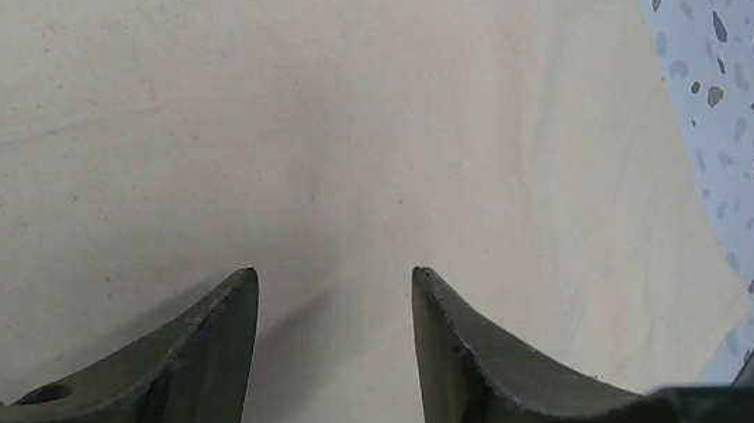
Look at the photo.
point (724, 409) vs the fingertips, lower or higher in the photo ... Lower
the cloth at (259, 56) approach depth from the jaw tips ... 6cm
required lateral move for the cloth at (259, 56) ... Left
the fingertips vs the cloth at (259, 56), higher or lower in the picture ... Lower
